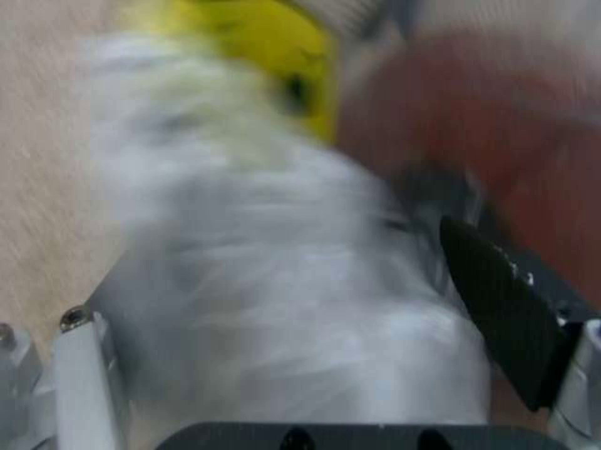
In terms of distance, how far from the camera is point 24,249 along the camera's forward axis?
318 millimetres

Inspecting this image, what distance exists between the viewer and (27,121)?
35.0 cm

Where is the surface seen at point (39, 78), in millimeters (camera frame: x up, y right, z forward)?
(130, -313, 362)

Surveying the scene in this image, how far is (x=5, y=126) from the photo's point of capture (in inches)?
13.71

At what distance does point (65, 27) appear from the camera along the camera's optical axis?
14.82 inches

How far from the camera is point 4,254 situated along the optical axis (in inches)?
12.41

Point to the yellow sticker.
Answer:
[269,51]

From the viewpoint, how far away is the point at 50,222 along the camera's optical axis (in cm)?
32.5

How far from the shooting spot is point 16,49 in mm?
371

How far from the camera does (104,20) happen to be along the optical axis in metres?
0.37

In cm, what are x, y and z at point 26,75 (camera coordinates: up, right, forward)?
(13.3, -32.9, 36.2)
